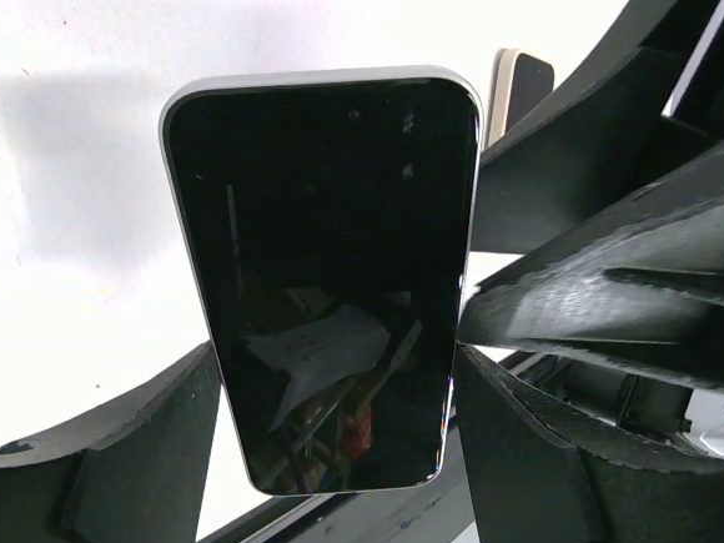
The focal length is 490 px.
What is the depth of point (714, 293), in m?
0.109
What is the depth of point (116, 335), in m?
0.201
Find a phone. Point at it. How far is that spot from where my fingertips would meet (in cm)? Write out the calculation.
Where the fingertips would meet: pixel (337, 353), depth ≈ 14.9 cm
Phone: pixel (322, 186), depth ≈ 10.9 cm
Forward = object depth - fingertip depth = 10.9 - 14.9 = -4.0 cm
Right of the fingertips ≈ -0.3 cm
Down from the fingertips ≈ -4.2 cm
Straight-line distance = √(forward² + right² + down²) = √((-4.0)² + (-0.3)² + (-4.2)²) = 5.8 cm
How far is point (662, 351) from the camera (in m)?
0.124
